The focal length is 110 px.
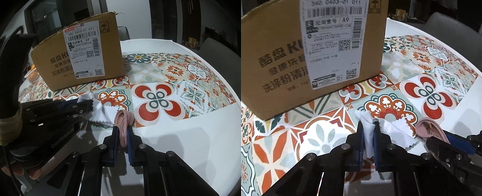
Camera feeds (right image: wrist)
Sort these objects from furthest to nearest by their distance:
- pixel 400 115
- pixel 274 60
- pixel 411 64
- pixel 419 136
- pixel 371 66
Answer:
pixel 411 64 > pixel 371 66 > pixel 400 115 > pixel 419 136 > pixel 274 60

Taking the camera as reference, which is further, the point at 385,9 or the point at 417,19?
the point at 417,19

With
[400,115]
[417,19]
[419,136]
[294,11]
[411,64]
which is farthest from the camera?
[417,19]

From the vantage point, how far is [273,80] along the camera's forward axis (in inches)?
4.23

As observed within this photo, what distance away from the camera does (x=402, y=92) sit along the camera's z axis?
177mm

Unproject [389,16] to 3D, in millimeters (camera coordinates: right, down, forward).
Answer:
(580, -1763, 1955)

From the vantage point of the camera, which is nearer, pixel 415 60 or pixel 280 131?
pixel 280 131

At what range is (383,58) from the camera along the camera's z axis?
242mm

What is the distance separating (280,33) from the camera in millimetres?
78

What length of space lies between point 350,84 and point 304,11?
12.8cm

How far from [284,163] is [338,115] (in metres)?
0.105

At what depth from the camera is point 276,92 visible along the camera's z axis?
4.77 inches

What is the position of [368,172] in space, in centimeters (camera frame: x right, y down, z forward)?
(0.7, 8.1, 10.6)

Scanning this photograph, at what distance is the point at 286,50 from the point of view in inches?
3.69

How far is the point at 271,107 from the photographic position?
5.14 inches

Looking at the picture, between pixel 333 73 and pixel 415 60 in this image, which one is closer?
pixel 333 73

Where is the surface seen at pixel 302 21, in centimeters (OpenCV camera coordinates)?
(-5.9, -7.4, 8.1)

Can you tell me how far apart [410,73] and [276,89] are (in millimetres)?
231

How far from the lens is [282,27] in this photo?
0.244 ft

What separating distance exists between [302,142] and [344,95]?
3.66 inches

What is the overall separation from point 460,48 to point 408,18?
231.0 cm

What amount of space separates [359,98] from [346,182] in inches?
4.60

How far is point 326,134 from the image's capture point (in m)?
0.135
